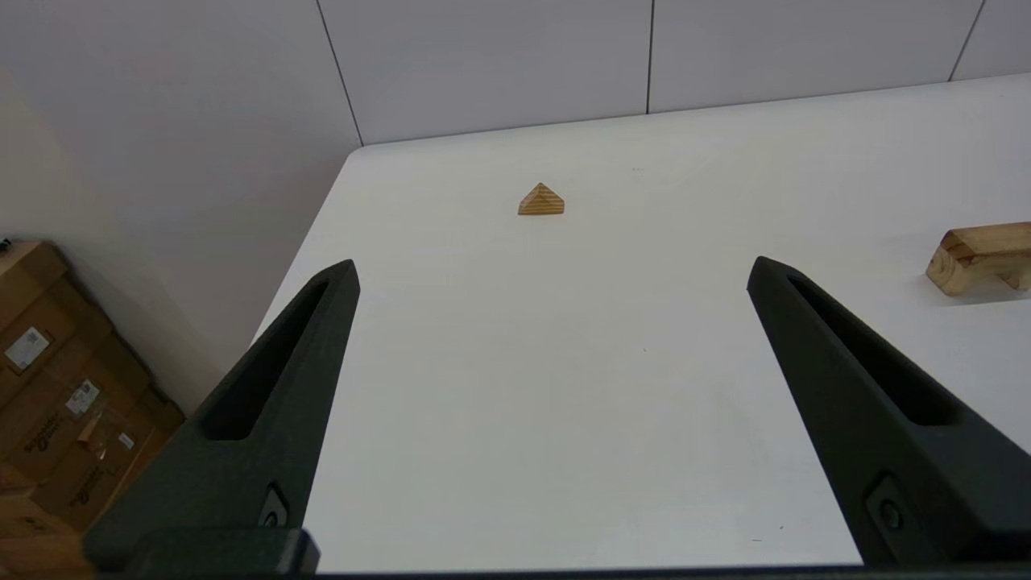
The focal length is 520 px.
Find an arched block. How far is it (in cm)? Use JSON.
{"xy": [979, 254], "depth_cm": 36.8}
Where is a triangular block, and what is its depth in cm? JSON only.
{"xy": [540, 200], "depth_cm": 54.5}
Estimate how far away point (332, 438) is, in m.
0.358
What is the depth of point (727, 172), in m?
0.570
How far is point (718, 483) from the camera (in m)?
0.307
